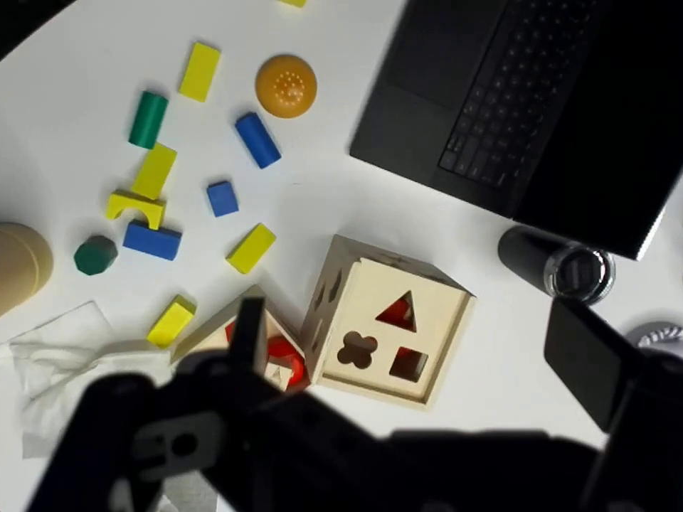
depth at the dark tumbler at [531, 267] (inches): 23.9
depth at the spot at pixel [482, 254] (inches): 27.7
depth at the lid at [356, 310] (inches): 21.6
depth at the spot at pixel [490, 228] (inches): 27.5
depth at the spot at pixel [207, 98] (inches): 23.8
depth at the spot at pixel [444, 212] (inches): 26.9
